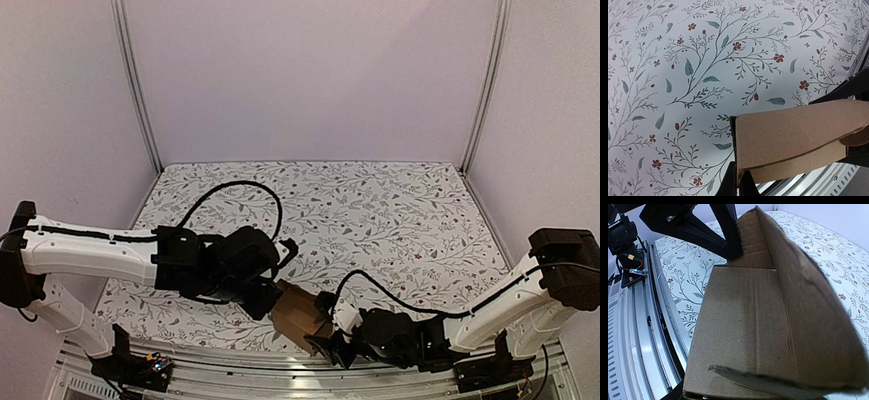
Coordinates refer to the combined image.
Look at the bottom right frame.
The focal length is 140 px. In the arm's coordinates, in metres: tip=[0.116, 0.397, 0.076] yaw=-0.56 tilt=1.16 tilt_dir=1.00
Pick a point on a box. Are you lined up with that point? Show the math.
Box: at (746, 327)
Spot straight below the gripper: (740, 372)
Gap right in the picture: about 0.003 m
Gap up in the picture: about 0.020 m
Picture right, in the arm's axes = (cos(yaw), sin(yaw)) = (cos(-0.56), sin(-0.56)) = (0.847, -0.531)
Picture up, in the arm's axes = (-sin(yaw), cos(yaw)) = (0.531, 0.847)
Move = gap right * picture right + gap up * picture up = 0.003 * (0.847, -0.531) + 0.020 * (0.531, 0.847) = (0.013, 0.015) m
Goal = tip + move = (0.116, 0.397) + (0.013, 0.015) = (0.129, 0.412) m
Length of the move = sqrt(0.013^2 + 0.015^2) = 0.01985 m
Lined up (within 0.02 m)? 0.01985 < 0.02, so yes
